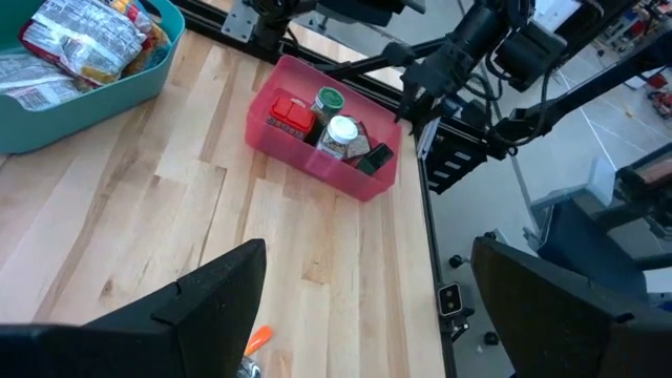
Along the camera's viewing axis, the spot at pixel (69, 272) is 14 inches out.
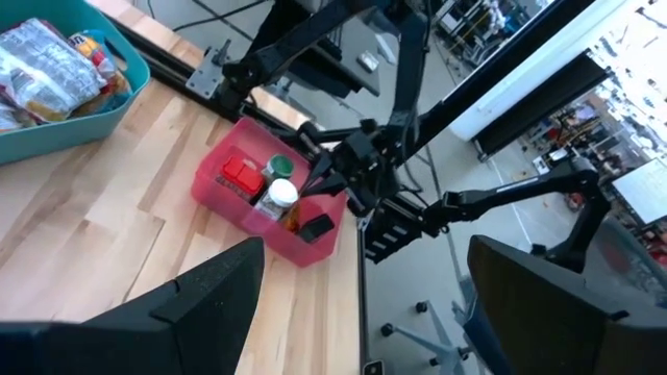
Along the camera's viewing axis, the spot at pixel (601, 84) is 176 inches out.
